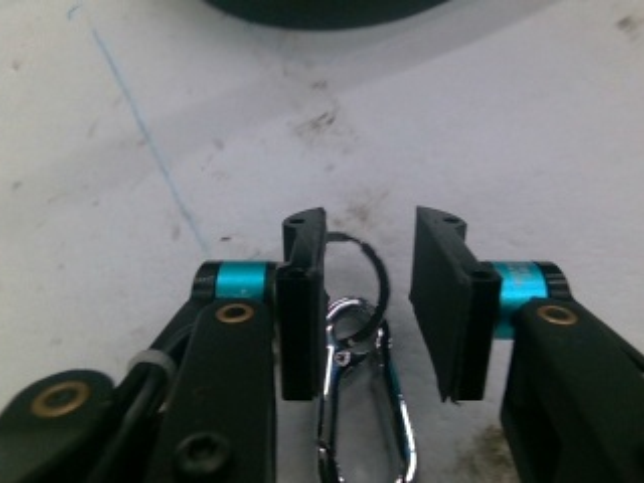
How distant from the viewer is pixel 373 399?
0.107m

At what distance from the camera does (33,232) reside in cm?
13.7

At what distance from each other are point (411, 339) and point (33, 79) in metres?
0.170

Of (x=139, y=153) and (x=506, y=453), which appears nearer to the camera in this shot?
(x=506, y=453)

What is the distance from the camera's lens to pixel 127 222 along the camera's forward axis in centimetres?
13.6

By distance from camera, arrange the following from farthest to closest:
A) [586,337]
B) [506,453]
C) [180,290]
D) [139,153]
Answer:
[139,153]
[180,290]
[506,453]
[586,337]

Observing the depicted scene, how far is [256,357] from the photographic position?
0.203 feet

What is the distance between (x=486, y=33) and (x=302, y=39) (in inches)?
2.70

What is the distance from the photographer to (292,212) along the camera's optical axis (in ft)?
0.435

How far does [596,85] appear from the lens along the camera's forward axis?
145mm

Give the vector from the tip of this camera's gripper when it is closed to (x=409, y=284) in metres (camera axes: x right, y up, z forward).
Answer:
(0.012, -0.004, 0.006)

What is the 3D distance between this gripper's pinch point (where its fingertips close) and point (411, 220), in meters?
0.024

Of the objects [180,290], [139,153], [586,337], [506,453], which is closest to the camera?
[586,337]

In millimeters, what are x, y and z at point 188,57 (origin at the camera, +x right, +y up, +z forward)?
(-51, 70, 167)

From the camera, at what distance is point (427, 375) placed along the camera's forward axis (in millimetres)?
109

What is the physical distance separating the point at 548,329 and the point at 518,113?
99 mm

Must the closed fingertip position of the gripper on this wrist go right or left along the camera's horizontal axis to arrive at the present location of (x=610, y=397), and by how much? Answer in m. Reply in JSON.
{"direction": "right", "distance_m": 0.024}

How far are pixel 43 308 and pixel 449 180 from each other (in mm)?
125

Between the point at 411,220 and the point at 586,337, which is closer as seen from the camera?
the point at 586,337

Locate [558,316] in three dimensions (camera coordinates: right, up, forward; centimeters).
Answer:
(3.9, -1.2, 7.0)

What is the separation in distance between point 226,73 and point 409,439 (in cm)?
13.6

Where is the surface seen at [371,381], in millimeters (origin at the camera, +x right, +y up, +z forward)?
(12, -35, 109)

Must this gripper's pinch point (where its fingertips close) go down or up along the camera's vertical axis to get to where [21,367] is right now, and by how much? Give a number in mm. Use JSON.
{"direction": "down", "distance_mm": 26}

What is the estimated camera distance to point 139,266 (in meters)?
0.129

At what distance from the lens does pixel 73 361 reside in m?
0.118

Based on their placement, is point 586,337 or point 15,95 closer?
point 586,337

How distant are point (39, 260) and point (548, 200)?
0.153m
